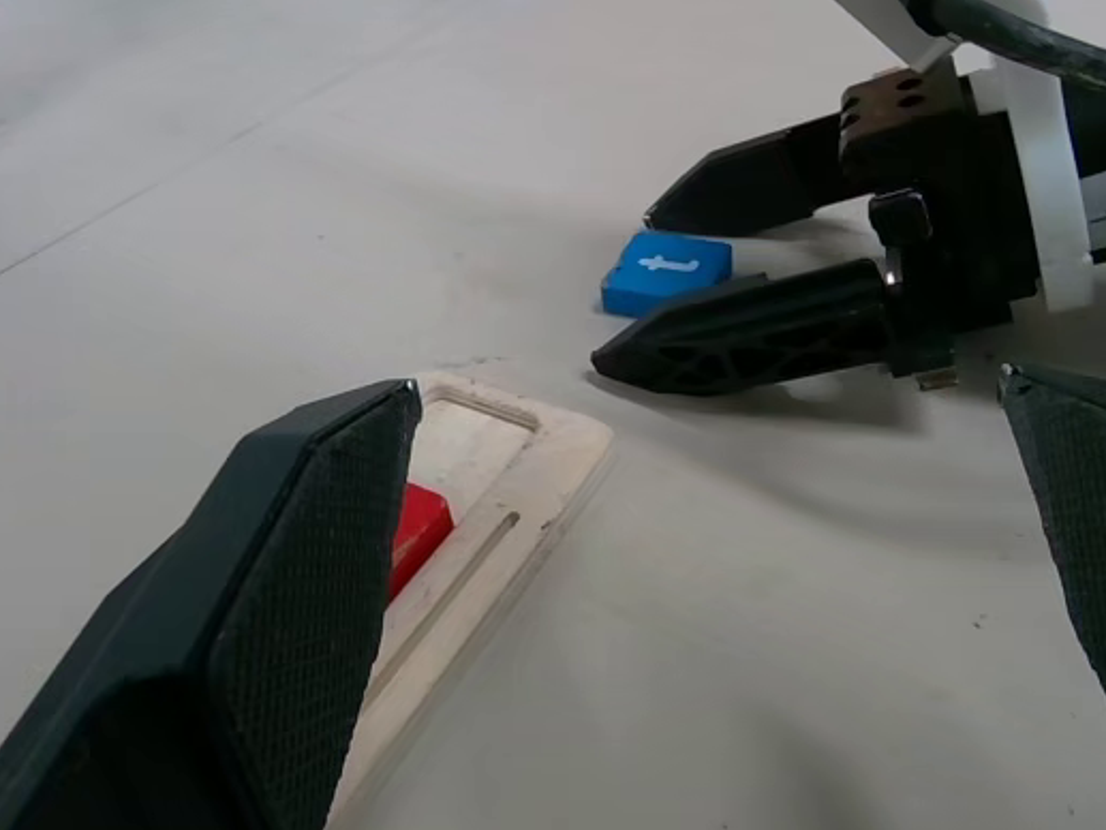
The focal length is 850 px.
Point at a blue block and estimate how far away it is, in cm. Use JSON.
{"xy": [659, 268], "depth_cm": 23.7}
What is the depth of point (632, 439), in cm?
19.8
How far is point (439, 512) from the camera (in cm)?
16.8
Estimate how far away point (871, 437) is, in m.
0.191
